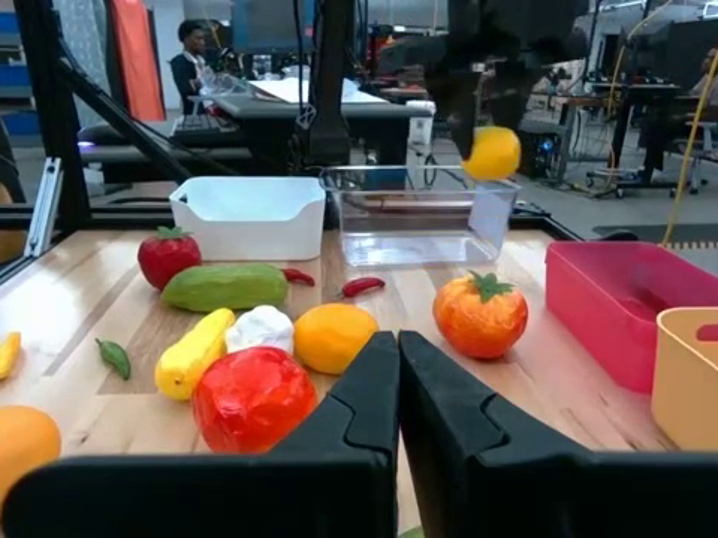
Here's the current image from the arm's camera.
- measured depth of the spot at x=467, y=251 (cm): 64.6
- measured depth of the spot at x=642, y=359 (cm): 37.4
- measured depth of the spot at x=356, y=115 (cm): 105.6
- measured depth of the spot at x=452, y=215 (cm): 62.1
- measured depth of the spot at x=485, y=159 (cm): 39.7
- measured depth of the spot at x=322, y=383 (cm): 38.5
